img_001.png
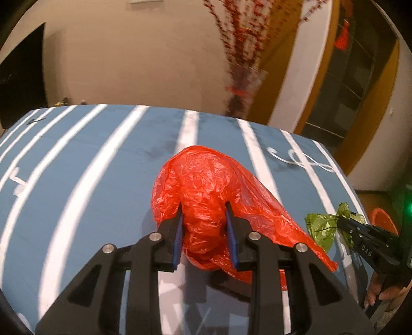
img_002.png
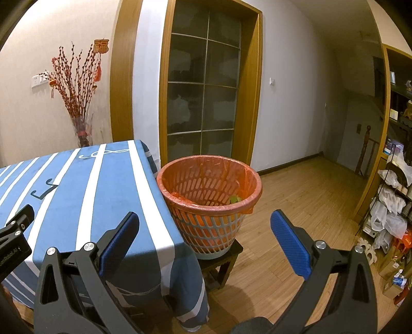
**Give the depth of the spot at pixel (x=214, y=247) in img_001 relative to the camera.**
From where the picture was taken, the spot at pixel (x=214, y=247) in img_001 is about 0.098 m away.

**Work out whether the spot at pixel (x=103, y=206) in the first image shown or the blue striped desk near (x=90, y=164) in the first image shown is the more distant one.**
Ranking the spot at pixel (x=103, y=206) in the first image shown and the blue striped desk near (x=90, y=164) in the first image shown by depth, the farther comes out as the blue striped desk near (x=90, y=164) in the first image shown.

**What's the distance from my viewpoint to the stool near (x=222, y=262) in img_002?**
The estimated depth of the stool near (x=222, y=262) in img_002 from the camera is 0.480 m.

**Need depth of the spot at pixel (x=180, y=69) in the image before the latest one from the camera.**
The camera sees the spot at pixel (x=180, y=69) in the image before the latest one at a depth of 0.674 m.

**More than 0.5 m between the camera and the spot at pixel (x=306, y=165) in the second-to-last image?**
no

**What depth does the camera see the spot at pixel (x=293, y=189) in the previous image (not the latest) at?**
The z-distance from the camera to the spot at pixel (x=293, y=189) in the previous image (not the latest) is 0.240 m.

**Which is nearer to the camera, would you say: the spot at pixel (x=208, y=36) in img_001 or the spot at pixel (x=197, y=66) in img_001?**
Between the spot at pixel (x=197, y=66) in img_001 and the spot at pixel (x=208, y=36) in img_001, the nearer to the camera turns out to be the spot at pixel (x=208, y=36) in img_001.

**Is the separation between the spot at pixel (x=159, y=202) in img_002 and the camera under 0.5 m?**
yes

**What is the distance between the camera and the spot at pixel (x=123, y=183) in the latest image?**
In camera coordinates, the spot at pixel (x=123, y=183) in the latest image has a depth of 0.345 m.

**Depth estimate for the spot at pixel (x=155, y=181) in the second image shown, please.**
The camera is separated from the spot at pixel (x=155, y=181) in the second image shown by 0.369 m.

